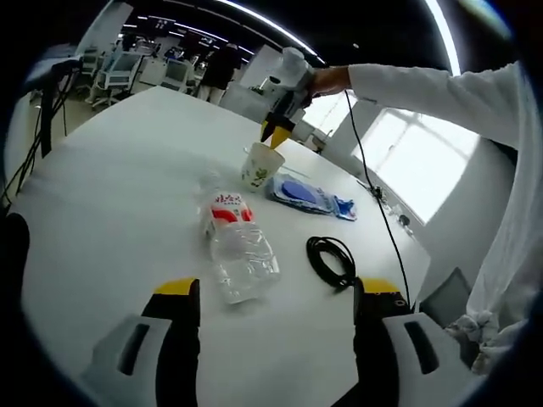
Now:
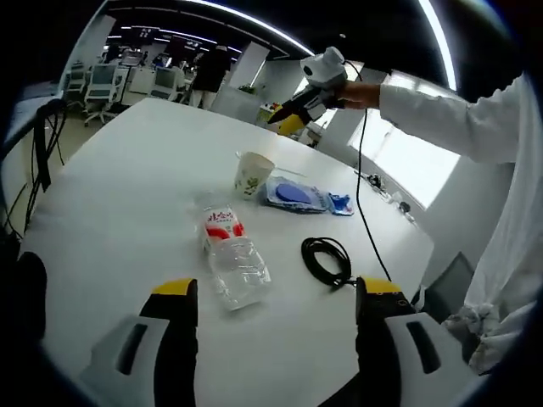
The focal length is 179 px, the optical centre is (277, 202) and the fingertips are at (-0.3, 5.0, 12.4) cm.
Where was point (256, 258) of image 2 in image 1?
[265, 246]
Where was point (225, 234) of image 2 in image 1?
[232, 217]
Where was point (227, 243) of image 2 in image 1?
[234, 228]
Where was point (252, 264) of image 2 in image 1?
[259, 252]
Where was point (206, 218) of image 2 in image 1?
[213, 199]
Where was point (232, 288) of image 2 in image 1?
[234, 279]
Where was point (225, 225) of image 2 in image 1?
[233, 208]
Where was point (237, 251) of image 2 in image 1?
[244, 236]
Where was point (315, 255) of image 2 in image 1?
[320, 254]
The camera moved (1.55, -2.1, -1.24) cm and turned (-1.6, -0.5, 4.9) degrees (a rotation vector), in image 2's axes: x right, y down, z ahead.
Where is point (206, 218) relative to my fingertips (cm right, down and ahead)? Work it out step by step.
Same point in image 1: (213, 199)
Lens distortion: small
Without the rotation = (213, 199) rotated by (1.6, 0.5, -4.9) degrees = (214, 199)
Disparity in y = 199 - 218 = -19 px
Pixels from centre = 199 - 202 = -3 px
Depth = (focal length × move down - pixels from centre × move ahead) / disparity = (179 × (-2.1) - (-3) × (-1.24)) / (-19) = (-375.9 - 3.72) / (-19) = -379.62 / (-19) = 20.0 cm
Right of the camera ≈ -8.3 cm
Down from the camera ≈ 1.9 cm
From the fingertips = (right, down, depth) - fingertips = (-8.3, 1.9, 20.0) - (-0.3, 5.0, 12.4) = (-8.0, -3.1, 7.6) cm
Would closing now pinch that exact spot? no
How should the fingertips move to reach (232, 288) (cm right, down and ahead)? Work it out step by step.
Same point in image 1: (234, 279)
Lens distortion: too large to triangulate
Depth ≈ 17.4 cm
Right of the camera ≈ -4.9 cm
Down from the camera ≈ 9.4 cm
From the fingertips = (right, down, depth) - fingertips = (-4.9, 9.4, 17.4) - (-0.3, 5.0, 12.4) = (-4.6, 4.4, 5.0) cm
Would closing now pinch that exact spot? no
